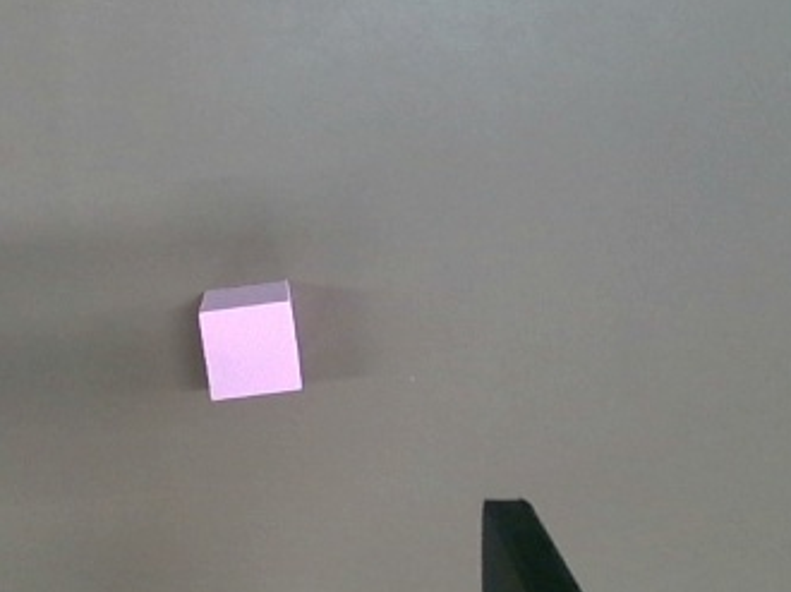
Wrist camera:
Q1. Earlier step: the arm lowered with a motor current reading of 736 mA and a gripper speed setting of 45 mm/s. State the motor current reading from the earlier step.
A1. 736 mA

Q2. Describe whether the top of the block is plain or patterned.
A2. The top of the block is plain, with no pattern on it.

Q3. Give the horizontal offset in the image from the fingertips to the pink block at (252, 341). I need it in inches. Tell me briefly.
A3. My estimate is 0.1 inches right.

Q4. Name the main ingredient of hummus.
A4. Chickpeas

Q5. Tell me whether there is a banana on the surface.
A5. No, there is no banana on the surface.

Q6. Is the pink block at (252, 341) still farther away than 8 inches along the line the tool tip is pointing? (Y/N)
A6. Y

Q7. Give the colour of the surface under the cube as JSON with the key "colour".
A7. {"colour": "grey"}

